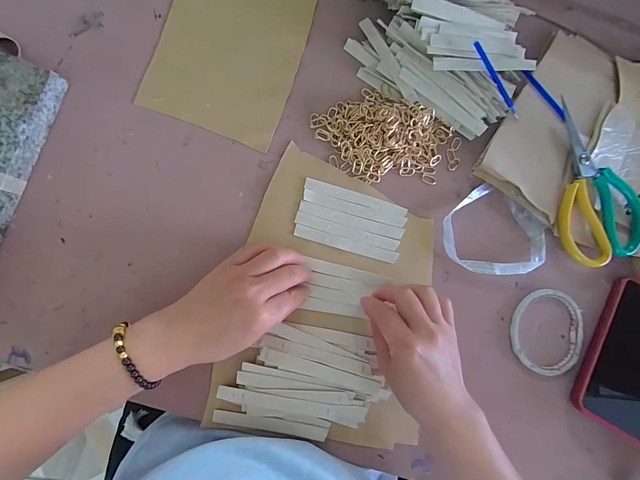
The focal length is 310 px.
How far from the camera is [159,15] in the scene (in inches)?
13.51

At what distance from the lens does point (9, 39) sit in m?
0.311

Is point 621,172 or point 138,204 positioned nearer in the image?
point 138,204

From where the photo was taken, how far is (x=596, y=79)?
1.258 ft

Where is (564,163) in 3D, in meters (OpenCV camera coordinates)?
(0.284, -0.089, 0.364)

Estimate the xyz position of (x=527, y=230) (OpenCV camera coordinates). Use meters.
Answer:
(0.241, -0.011, 0.365)

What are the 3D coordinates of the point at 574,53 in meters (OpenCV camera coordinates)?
(0.317, -0.232, 0.390)

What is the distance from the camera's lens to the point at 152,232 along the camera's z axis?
0.324 meters

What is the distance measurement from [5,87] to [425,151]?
1.390 ft

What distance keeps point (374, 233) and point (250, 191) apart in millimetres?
142

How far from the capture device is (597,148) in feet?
1.194

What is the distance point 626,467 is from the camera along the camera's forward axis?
351mm

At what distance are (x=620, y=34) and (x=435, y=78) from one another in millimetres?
298

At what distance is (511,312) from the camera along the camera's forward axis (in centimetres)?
35.8

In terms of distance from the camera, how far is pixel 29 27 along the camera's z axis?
0.325 meters

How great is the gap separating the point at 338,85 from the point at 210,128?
152 millimetres

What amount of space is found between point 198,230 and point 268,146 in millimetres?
118

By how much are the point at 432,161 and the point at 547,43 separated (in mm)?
216

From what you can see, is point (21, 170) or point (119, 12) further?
point (119, 12)

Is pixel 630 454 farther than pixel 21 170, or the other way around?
pixel 630 454

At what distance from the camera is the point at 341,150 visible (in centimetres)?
34.9
